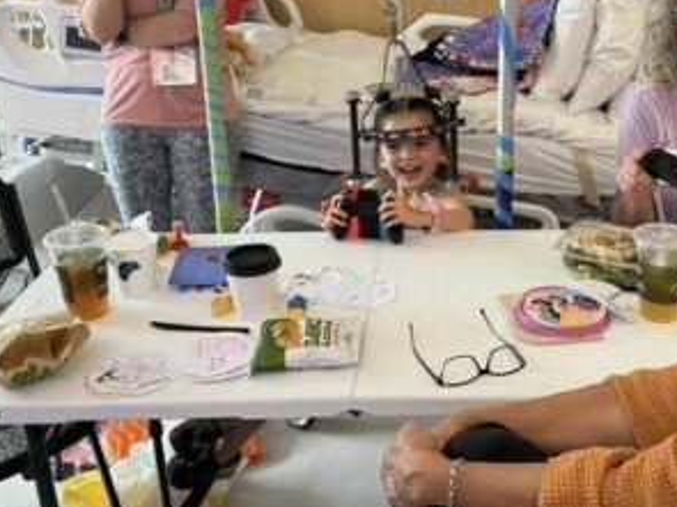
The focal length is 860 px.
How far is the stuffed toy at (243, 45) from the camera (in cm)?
289.6
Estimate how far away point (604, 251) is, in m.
1.476
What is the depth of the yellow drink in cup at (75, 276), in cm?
135.4
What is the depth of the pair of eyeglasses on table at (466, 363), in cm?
121.4
